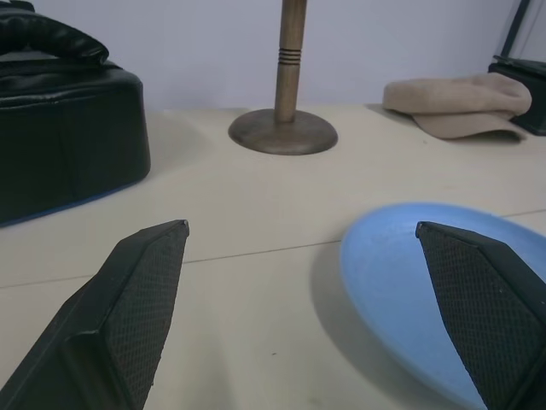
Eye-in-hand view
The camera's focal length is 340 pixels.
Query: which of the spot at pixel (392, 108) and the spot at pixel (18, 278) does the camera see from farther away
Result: the spot at pixel (392, 108)
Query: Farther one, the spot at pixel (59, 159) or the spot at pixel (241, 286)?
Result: the spot at pixel (59, 159)
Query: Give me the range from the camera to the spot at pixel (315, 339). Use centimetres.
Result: 20.0 cm
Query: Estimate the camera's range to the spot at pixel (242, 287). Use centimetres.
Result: 23.3 cm
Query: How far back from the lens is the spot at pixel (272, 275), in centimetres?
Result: 24.5 cm
